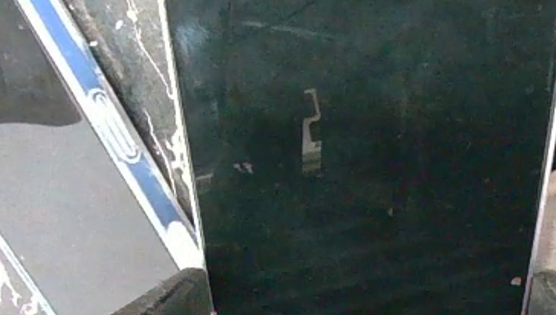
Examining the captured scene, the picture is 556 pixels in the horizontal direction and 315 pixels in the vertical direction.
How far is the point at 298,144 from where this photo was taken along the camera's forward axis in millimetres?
125

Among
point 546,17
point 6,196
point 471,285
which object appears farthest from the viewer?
point 6,196

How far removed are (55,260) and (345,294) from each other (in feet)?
0.403

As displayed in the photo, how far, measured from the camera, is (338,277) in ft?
0.447

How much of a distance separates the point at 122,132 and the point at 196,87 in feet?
0.230

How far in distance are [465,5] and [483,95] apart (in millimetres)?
16

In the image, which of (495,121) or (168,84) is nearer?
(495,121)

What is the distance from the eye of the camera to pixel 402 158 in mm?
121

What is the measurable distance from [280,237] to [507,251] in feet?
0.150

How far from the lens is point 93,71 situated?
0.189 meters

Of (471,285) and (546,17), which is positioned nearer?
(546,17)

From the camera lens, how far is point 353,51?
0.114 metres

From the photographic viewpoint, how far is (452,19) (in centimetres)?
10.7

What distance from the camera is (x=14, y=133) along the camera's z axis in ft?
0.681

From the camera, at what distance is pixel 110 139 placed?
189 millimetres

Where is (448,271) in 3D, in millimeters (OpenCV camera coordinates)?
(34, 23, 128)

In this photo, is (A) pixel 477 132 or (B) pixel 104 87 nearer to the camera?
(A) pixel 477 132

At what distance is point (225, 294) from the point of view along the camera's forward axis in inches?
5.74

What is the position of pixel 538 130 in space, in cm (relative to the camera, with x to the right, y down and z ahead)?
(4.6, -0.5, 11.1)

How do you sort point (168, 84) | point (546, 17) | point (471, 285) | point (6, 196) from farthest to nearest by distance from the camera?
1. point (6, 196)
2. point (168, 84)
3. point (471, 285)
4. point (546, 17)

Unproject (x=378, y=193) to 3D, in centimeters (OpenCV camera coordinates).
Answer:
(1.9, 0.7, 12.5)

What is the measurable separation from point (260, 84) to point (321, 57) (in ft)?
0.041

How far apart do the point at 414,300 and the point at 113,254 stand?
108 mm
